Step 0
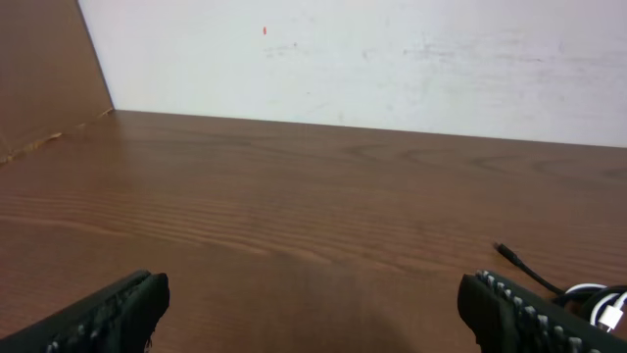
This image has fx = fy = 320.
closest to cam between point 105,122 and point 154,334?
point 154,334
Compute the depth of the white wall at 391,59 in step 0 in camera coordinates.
0.545 metres
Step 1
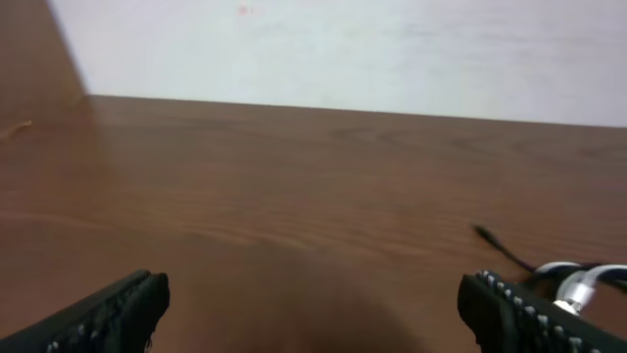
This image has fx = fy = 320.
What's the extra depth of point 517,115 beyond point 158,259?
0.262 metres
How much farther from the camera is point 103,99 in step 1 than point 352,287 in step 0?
0.346 metres
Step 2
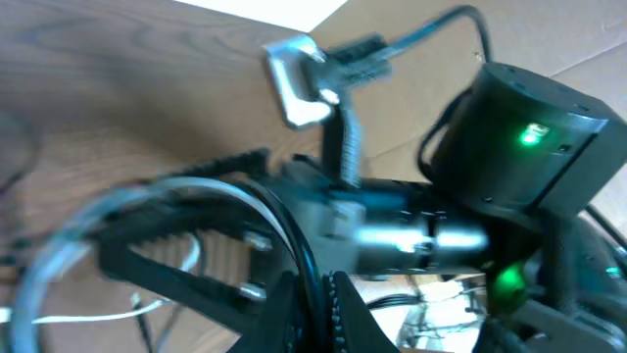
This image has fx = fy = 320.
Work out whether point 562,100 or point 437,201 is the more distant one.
point 437,201
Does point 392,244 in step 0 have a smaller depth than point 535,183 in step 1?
yes
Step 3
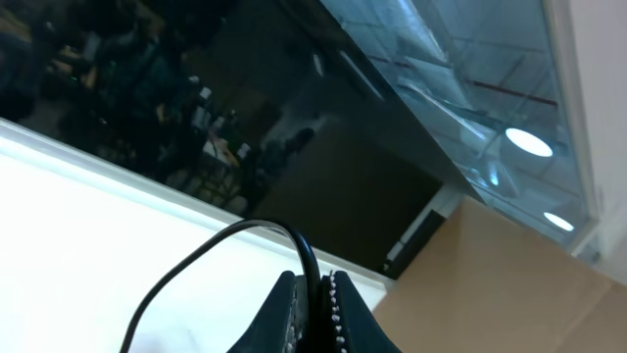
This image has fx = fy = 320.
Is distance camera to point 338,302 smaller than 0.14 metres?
yes
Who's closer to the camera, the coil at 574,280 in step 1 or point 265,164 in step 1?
the coil at 574,280 in step 1
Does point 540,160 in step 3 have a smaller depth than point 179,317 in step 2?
no
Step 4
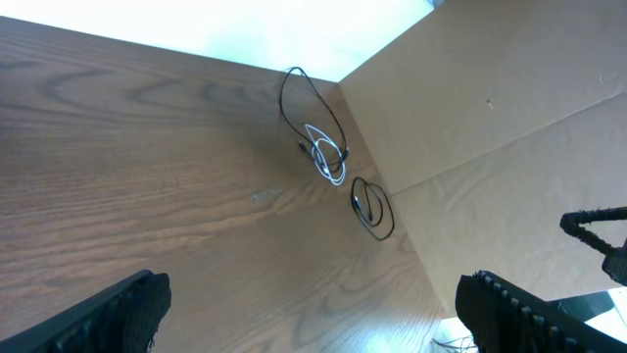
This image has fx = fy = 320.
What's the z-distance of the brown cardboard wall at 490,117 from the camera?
0.826 metres
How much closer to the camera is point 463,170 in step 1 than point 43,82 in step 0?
0.083 metres
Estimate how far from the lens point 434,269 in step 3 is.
0.996 metres
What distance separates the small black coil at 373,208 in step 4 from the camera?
0.900 metres
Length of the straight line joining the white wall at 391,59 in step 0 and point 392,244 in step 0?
0.341 metres
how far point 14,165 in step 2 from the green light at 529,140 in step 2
0.425 metres
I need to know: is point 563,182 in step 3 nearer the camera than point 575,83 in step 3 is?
no
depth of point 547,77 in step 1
0.536 metres
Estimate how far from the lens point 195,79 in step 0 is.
0.623 metres
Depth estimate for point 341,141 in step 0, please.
0.562 metres
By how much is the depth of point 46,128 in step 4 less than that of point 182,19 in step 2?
0.171 metres
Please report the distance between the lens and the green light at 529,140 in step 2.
0.131 metres
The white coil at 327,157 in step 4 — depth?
0.836 metres
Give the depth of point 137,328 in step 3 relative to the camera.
0.631 metres
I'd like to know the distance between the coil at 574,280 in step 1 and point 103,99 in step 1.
0.797 metres
